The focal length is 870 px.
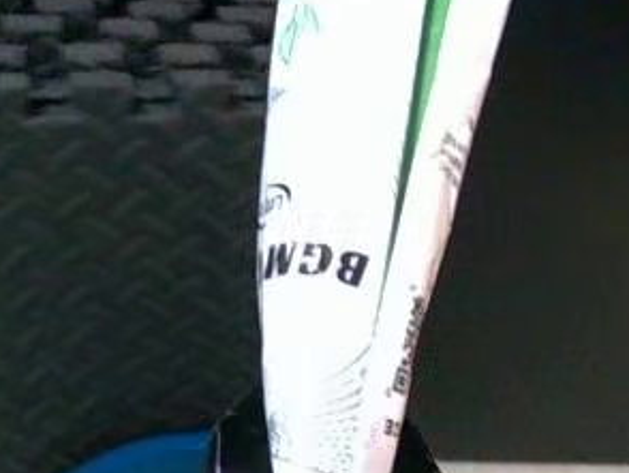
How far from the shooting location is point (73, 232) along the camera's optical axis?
1.680ft

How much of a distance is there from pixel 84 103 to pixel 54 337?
179 millimetres

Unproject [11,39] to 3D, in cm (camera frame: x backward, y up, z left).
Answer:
(-47.2, 10.8, 16.7)

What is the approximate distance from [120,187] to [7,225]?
0.07 meters

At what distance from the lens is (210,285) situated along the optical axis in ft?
1.88

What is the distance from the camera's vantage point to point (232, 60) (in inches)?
19.75

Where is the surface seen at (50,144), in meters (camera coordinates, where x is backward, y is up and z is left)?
(-0.468, 0.051, 0.145)

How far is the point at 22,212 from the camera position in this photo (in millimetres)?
492

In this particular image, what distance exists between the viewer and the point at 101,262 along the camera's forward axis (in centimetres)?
53.3

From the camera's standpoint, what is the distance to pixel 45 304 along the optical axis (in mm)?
543

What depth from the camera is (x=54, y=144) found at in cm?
46.9

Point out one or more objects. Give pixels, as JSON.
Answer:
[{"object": "white wrapper", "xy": [375, 206]}]

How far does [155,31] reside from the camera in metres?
0.49
